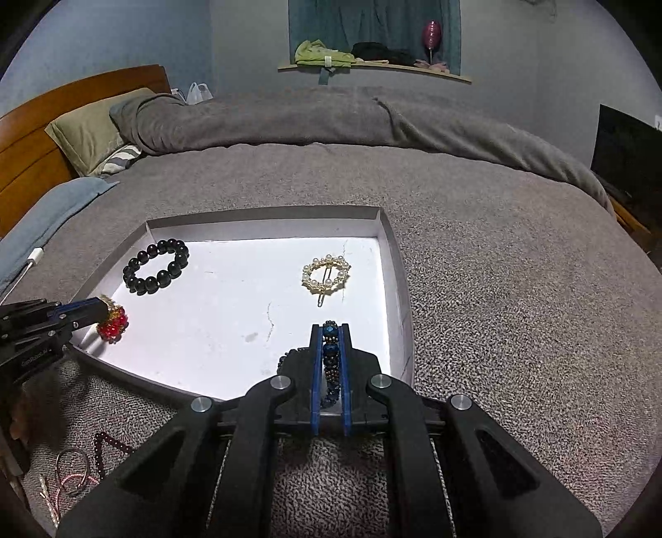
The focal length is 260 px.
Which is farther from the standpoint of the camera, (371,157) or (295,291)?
(371,157)

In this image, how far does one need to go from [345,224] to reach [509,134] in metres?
0.625

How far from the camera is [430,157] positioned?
50.0cm

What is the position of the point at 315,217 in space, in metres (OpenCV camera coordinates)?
(-0.012, -0.054, 0.251)

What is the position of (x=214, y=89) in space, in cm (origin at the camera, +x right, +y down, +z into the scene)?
(-104.5, -167.8, 172.7)

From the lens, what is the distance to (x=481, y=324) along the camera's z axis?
0.540 feet

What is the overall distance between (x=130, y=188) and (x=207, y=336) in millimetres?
588

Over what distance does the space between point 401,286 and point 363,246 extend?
3.45 inches

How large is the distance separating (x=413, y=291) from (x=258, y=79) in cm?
237.7

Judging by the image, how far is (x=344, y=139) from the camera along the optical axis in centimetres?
58.2

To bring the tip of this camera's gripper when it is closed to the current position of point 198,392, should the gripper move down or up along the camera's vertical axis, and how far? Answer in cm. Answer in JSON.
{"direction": "down", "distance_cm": 4.3}

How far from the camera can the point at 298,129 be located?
1.972 ft

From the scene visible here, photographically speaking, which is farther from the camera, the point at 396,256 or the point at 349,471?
the point at 396,256

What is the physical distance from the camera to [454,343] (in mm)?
155

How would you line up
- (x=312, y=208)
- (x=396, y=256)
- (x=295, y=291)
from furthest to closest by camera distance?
1. (x=312, y=208)
2. (x=295, y=291)
3. (x=396, y=256)

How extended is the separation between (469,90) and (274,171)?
215.2cm

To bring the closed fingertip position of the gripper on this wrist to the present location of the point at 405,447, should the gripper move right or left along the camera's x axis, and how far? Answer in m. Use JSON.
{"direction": "right", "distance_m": 0.017}

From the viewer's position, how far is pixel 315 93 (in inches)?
36.90

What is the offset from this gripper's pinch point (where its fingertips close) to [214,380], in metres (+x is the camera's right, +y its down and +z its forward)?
(-0.076, 0.035, 0.017)

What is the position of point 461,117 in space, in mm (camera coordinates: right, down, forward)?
(361, -414, 525)

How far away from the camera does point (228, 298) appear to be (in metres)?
0.205

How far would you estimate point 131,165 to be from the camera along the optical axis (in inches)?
27.48

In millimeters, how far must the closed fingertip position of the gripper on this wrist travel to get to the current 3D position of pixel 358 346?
41

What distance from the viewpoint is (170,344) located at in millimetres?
168

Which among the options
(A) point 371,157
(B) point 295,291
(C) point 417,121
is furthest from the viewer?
(C) point 417,121

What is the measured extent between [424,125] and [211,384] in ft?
2.175

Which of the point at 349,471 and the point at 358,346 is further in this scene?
the point at 358,346
